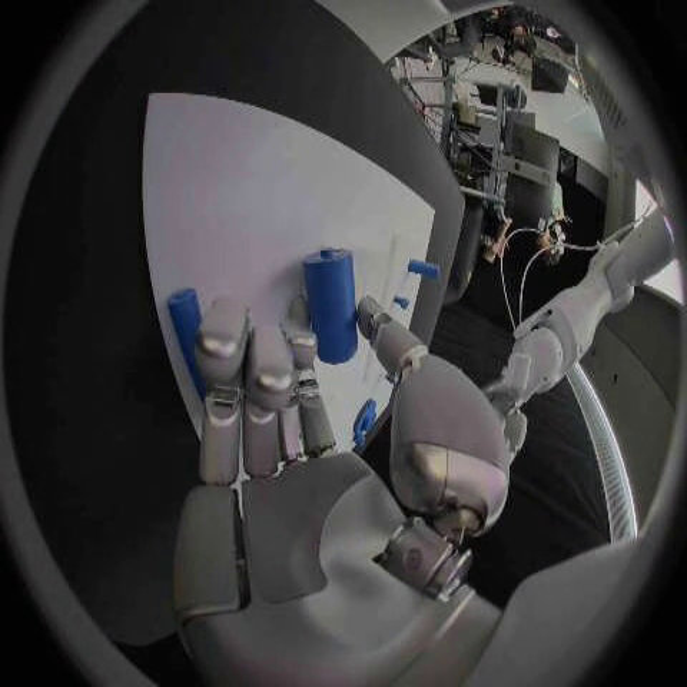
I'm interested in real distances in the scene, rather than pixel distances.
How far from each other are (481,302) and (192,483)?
11.719ft

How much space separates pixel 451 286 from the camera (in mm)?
1293

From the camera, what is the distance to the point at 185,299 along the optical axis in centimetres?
6.7

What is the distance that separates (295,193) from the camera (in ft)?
0.332

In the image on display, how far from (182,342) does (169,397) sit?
3.8cm

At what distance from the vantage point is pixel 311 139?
9.2 cm

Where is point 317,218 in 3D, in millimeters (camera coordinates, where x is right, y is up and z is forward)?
(-14, 68, 120)

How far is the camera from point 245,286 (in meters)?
0.101

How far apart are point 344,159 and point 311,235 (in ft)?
0.176

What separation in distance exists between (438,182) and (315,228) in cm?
28.8

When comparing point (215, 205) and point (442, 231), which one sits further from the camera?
point (442, 231)

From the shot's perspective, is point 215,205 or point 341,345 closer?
point 215,205

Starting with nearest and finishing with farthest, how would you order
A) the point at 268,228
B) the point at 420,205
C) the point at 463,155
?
the point at 268,228 < the point at 420,205 < the point at 463,155

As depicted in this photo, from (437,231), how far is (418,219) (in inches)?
5.19

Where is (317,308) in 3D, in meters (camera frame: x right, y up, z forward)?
(-0.013, 0.017, 0.121)

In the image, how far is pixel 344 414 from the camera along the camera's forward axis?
0.267m

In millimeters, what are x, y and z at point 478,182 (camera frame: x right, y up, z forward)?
(1181, 1077, 1138)

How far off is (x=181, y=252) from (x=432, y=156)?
326 millimetres

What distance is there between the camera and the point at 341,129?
103 millimetres

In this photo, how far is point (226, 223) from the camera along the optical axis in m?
0.080

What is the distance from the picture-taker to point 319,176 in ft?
0.354

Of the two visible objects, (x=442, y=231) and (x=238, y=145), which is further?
(x=442, y=231)

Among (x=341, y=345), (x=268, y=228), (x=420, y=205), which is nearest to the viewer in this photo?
(x=268, y=228)
